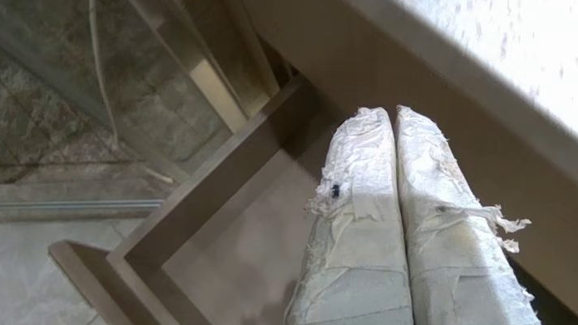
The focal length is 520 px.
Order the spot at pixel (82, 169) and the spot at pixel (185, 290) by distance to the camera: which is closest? spot at pixel (185, 290)
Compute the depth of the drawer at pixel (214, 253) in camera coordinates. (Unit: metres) 0.846
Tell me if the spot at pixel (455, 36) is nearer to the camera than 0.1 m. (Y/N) N.
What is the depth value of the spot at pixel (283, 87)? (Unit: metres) 0.777
